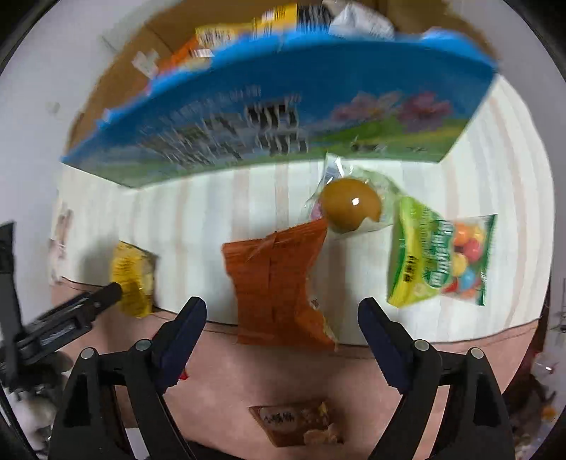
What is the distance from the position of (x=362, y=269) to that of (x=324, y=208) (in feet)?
0.196

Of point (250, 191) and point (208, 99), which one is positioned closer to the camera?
point (208, 99)

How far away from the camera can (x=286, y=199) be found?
0.617 feet

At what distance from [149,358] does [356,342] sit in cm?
16.0

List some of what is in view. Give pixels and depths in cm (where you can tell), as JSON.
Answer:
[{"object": "orange packet", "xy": [279, 287]}, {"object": "blue box", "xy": [283, 117], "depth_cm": 11.4}]

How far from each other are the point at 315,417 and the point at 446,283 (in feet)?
0.571

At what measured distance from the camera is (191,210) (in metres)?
0.209

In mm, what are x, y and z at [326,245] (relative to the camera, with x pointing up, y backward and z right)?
(-2, -178, 38)

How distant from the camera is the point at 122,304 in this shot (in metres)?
0.183

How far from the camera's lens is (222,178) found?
7.99 inches

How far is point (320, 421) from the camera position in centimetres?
16.1

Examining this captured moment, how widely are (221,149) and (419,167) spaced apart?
17.0cm

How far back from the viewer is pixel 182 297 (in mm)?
205

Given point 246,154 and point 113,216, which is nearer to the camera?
point 246,154

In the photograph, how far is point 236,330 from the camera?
189 mm

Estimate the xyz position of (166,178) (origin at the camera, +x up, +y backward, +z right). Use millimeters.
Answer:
(71, -207, -125)

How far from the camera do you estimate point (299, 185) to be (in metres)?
0.186

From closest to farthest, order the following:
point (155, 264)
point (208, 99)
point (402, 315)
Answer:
point (208, 99) → point (402, 315) → point (155, 264)
